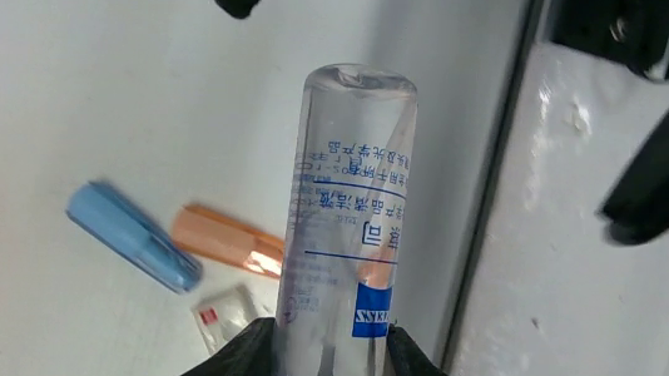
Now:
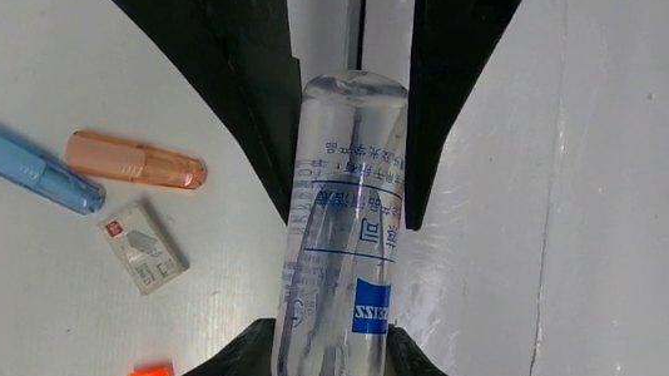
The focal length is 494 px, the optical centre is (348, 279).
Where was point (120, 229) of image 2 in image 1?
[215, 318]
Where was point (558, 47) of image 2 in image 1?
out of view
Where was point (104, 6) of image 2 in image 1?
[237, 78]
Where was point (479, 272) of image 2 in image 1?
out of view
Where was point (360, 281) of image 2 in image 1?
moved
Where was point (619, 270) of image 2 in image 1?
out of view
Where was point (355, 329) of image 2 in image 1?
moved
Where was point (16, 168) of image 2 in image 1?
[118, 236]
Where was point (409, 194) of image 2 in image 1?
moved
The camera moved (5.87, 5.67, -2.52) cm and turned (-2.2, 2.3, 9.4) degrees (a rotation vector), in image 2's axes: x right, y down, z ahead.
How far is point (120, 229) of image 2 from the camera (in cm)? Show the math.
In image 1: (215, 318)
Lens distortion: small
Without the rotation = (215, 318) rotated by (2.2, -2.3, -9.4) degrees = (201, 322)
Parallax in y = 322 - 229 = 93 px
Pixels from centre = 322 - 279 = 43 px
Depth = (focal length · move down - pixels from centre · move ahead) / parallax = (494 · 5.67 - 43 · (-2.52)) / 93 = (2800.98 - (-108.36)) / 93 = 2909.34 / 93 = 31.3 cm
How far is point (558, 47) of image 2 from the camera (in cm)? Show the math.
In image 1: out of view, so can't triangulate
Depth by eye ≈ 35.8 cm
